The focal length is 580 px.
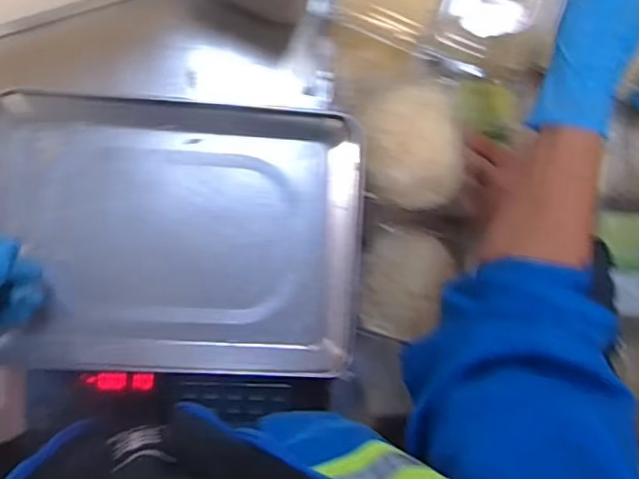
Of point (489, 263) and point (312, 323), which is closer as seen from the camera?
point (489, 263)

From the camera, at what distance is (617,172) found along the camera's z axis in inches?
25.49

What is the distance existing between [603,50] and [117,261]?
42.7cm

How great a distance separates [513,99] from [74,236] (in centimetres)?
44.8

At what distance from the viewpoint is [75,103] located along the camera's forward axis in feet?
1.611

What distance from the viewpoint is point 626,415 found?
40.1cm

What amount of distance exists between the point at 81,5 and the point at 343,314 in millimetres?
427

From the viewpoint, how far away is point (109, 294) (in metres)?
0.518

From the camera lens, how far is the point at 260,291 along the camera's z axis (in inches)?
21.01

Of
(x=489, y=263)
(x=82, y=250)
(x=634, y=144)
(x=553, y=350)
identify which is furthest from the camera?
(x=634, y=144)

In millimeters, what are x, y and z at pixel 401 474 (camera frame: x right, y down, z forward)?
(44, 128, 323)

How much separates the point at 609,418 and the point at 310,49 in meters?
0.481

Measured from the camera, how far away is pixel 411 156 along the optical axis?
1.756 feet

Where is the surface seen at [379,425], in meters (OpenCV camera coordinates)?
(0.062, 0.197, 0.625)

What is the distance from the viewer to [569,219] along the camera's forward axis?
17.74 inches

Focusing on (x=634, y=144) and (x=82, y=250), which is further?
(x=634, y=144)

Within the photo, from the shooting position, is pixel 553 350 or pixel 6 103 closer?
pixel 553 350

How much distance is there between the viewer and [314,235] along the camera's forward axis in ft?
1.736

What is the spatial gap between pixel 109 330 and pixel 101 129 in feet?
0.607

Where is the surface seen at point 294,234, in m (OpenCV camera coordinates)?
(-0.023, -0.004, 0.531)

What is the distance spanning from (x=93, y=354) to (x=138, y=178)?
0.551ft

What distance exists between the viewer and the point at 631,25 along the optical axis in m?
0.423

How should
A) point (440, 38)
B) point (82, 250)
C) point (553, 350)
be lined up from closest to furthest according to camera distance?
point (553, 350)
point (82, 250)
point (440, 38)
